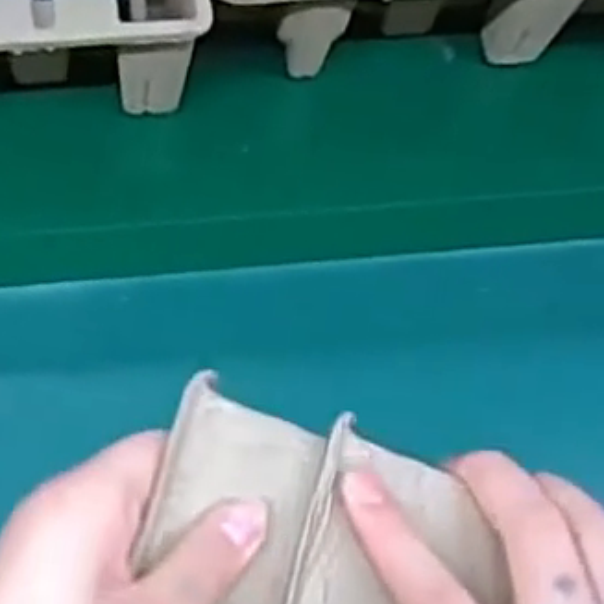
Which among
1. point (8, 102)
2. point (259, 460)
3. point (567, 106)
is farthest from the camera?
point (567, 106)

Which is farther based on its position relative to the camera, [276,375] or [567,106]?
[567,106]

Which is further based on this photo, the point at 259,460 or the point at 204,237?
the point at 204,237

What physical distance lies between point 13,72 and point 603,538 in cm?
46.7

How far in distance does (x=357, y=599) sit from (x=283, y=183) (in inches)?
17.57

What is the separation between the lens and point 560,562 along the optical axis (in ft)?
1.101

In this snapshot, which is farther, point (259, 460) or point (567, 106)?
point (567, 106)

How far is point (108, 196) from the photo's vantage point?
28.81 inches

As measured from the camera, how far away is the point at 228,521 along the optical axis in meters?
0.340

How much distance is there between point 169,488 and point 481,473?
0.097 metres

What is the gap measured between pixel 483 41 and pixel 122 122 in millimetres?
230

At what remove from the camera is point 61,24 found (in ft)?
1.931

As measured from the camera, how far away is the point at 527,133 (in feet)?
2.530

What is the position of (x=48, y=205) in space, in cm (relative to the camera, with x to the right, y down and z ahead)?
(-16.1, -6.1, 72.9)

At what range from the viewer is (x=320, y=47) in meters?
0.681

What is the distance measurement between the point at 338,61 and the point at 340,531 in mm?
447

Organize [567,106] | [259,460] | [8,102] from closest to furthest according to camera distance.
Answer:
1. [259,460]
2. [8,102]
3. [567,106]

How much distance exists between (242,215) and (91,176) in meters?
0.101

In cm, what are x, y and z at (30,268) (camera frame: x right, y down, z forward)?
(-17.8, -2.2, 74.7)

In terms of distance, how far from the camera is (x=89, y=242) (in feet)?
2.444

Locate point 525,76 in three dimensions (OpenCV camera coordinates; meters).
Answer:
(0.141, -0.143, 0.756)

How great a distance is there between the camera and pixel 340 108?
2.452 feet

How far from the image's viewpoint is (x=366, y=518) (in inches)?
13.50
